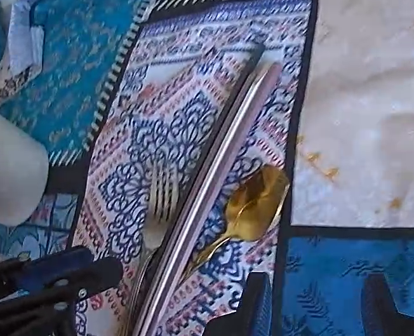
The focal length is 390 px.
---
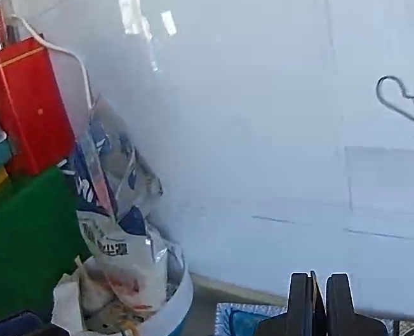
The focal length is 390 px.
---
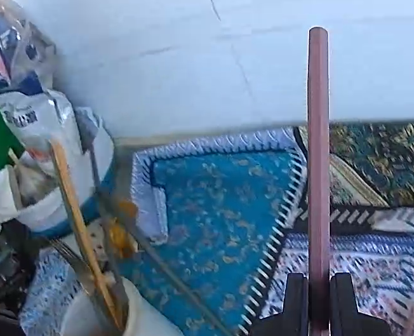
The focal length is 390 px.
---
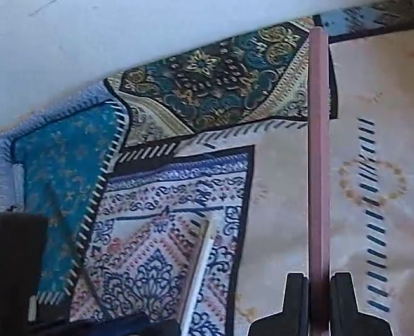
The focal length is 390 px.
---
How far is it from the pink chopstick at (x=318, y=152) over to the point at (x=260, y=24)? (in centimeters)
~26.2cm
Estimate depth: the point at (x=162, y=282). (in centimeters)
Its depth is about 31.5cm.
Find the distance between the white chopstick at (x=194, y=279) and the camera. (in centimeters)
Its depth is about 29.9cm.
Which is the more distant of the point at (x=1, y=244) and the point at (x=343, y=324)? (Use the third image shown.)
the point at (x=1, y=244)
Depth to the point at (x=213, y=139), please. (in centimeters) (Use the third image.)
Approximately 46.4cm.
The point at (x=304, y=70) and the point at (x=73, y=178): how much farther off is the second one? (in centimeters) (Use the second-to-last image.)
Around 11.5cm, I think.
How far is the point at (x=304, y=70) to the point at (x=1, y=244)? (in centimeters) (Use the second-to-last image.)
Best guess: 47.1cm.
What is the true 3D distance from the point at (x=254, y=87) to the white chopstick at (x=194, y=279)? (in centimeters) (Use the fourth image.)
Roughly 20.0cm in a straight line.
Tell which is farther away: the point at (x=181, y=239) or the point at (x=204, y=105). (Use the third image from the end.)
The more distant is the point at (x=181, y=239).
